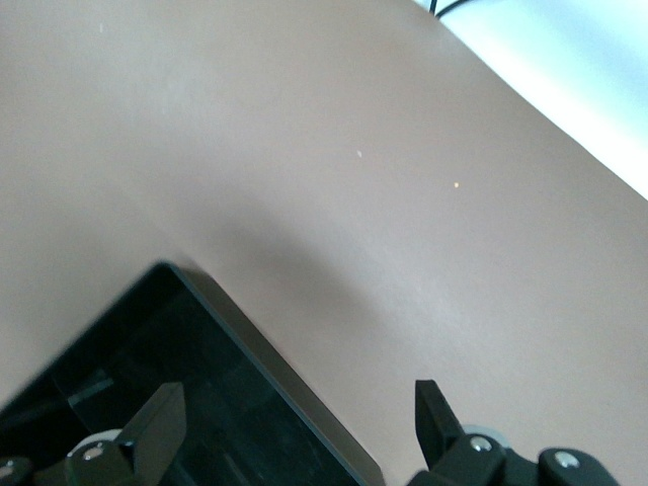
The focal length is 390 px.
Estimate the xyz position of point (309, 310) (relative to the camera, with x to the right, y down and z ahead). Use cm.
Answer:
(-1.9, 7.4, 44.0)

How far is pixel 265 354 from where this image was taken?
1.445 ft

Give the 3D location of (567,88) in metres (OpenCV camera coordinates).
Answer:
(0.270, -0.175, 0.434)

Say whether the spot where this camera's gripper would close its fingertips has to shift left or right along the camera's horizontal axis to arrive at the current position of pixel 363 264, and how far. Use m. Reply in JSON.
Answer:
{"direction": "right", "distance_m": 0.053}

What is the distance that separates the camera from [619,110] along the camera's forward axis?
1.404ft

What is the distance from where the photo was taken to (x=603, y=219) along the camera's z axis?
42.2 cm

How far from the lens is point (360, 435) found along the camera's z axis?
42.6 cm

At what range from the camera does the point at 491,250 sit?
429 millimetres

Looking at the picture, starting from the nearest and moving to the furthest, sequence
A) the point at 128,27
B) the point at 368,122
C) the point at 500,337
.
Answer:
the point at 500,337 < the point at 368,122 < the point at 128,27

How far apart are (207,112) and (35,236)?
25.6 centimetres

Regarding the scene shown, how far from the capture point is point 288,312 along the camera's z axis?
44.2 cm

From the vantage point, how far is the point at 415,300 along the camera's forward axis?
43.1cm

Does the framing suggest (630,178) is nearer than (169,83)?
Yes

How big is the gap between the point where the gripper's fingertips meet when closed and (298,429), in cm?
29.9

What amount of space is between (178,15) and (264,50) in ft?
0.39

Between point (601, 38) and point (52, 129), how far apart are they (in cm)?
65.3

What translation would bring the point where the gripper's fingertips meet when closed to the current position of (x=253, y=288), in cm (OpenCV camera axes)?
(-7.2, -1.0, 28.3)

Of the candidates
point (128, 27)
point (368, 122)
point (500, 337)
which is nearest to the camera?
point (500, 337)

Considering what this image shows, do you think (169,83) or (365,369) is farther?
(169,83)

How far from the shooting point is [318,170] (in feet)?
1.48

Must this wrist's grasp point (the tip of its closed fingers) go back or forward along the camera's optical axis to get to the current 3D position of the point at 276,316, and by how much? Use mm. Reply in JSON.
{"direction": "forward", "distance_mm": 278}

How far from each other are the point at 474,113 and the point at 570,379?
0.31m

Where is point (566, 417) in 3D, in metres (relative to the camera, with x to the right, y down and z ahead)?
(0.254, 0.183, 0.411)

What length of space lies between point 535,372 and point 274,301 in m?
0.29

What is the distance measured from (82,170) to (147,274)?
0.17m

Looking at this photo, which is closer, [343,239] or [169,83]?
[343,239]

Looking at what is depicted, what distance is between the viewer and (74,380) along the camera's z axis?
1.448ft
